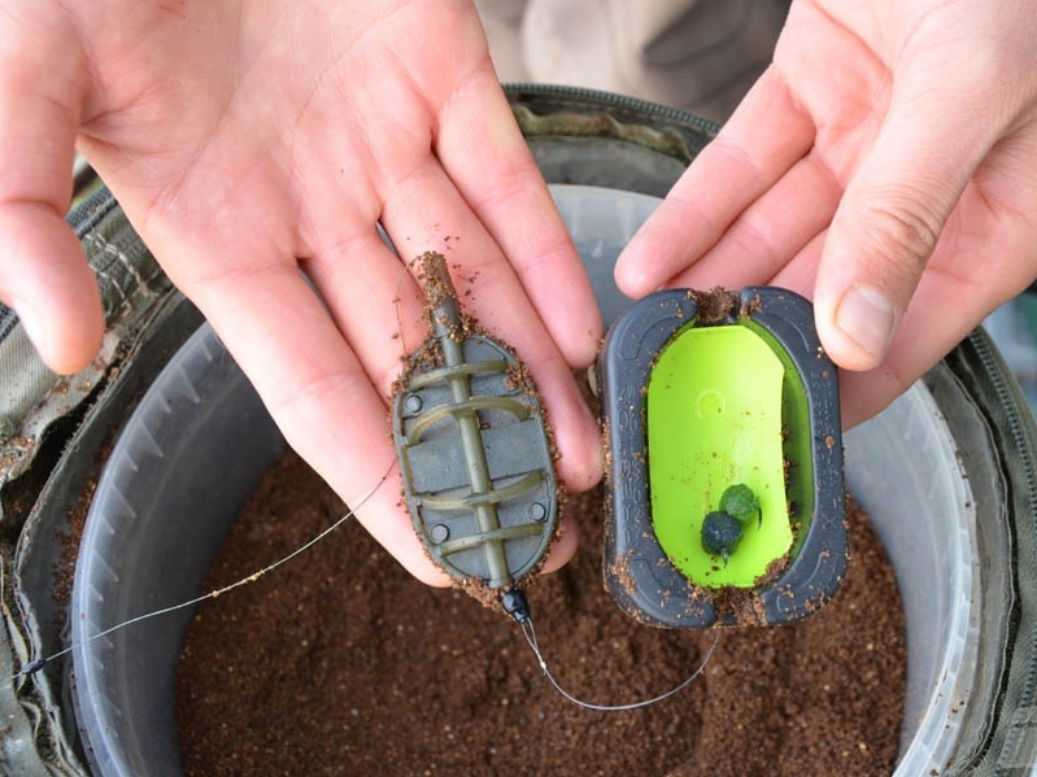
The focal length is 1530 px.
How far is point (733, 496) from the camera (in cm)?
34.1
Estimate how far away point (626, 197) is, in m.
0.389
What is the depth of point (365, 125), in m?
0.367
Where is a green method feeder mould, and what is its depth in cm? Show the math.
Position in the image: (473, 452)
Endpoints: (430, 253), (518, 619)
Size in the image = √((518 - 430)² + (619 - 253)²) = 376 px
Real size ≈ 8.3 cm
Depth = focal length · real size / size in the image = 1530 · 8.3 / 376 = 33.8 cm
